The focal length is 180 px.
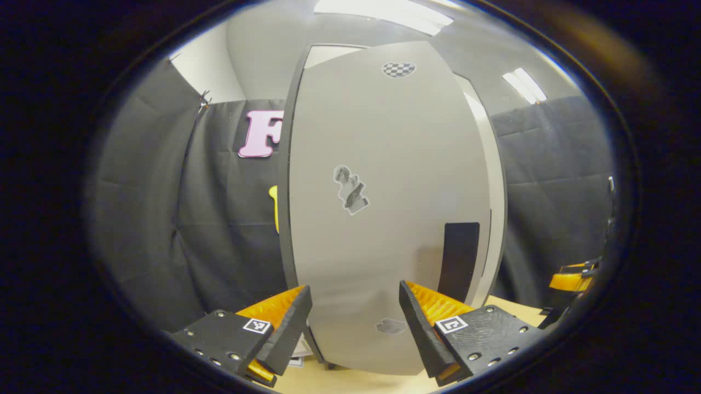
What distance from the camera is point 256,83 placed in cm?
138.2

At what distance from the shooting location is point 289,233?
0.269 metres

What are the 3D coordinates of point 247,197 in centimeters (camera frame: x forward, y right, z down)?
(74.8, -50.3, -0.5)

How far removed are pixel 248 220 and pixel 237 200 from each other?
0.127 m

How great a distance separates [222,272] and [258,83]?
7.006 feet

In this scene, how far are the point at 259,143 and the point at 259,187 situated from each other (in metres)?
0.271

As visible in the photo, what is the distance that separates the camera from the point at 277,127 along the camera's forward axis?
2.686ft

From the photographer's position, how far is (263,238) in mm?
748

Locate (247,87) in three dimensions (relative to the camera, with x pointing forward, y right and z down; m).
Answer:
(1.338, -1.195, -1.461)

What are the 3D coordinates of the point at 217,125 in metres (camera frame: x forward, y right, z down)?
(0.714, -0.790, -0.495)

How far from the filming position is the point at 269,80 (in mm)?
1423

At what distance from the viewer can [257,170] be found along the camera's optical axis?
775 millimetres

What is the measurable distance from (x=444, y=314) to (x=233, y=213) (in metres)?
0.900

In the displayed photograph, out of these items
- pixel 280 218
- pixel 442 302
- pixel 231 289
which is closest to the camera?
pixel 442 302

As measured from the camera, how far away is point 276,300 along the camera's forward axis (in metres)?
0.101

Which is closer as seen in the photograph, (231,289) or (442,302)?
(442,302)

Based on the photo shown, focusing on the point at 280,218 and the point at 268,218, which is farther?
the point at 268,218

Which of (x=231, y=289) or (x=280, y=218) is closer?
(x=280, y=218)

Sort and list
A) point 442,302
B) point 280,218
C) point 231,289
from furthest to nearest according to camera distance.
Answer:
point 231,289 → point 280,218 → point 442,302

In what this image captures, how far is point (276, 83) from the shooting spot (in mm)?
1439

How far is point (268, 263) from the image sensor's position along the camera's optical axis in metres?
0.738

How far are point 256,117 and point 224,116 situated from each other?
23.0cm
